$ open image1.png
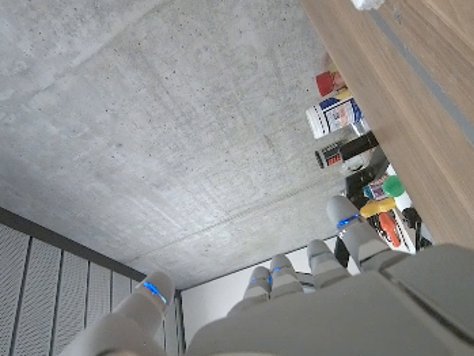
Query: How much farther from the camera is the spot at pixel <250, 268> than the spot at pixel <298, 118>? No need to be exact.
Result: 4 feet
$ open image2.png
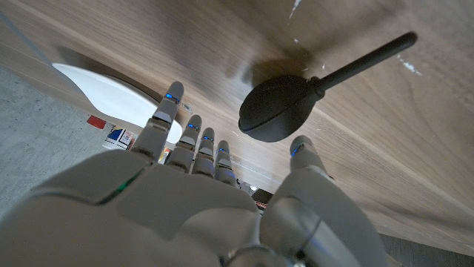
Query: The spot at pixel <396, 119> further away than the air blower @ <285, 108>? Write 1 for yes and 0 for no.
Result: 1
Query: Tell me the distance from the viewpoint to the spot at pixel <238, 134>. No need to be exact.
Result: 1 foot
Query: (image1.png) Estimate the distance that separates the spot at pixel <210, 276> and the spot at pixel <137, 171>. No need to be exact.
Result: 5 feet
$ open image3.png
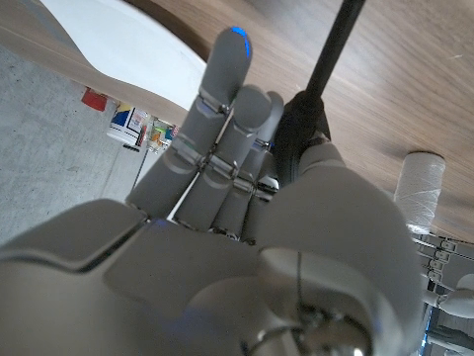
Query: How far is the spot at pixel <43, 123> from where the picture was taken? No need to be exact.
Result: 3 feet
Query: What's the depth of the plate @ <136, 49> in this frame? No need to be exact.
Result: 1 foot
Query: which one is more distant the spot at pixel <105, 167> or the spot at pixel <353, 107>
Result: The spot at pixel <105, 167>
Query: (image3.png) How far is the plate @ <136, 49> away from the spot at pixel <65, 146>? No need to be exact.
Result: 3 feet
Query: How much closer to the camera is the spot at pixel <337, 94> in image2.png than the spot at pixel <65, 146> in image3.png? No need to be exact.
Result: 3 feet
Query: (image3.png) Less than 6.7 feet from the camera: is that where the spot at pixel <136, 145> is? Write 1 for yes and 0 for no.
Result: 1
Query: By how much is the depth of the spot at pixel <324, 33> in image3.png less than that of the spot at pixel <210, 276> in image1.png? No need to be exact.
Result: 8 feet
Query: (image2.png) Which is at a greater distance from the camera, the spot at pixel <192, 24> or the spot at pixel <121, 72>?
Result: The spot at pixel <121, 72>
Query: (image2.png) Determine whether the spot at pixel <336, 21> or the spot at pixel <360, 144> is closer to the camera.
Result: The spot at pixel <336, 21>
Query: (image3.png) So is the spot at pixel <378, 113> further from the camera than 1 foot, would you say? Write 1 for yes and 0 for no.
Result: 0
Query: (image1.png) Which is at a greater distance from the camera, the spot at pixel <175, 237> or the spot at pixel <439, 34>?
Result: The spot at pixel <175, 237>
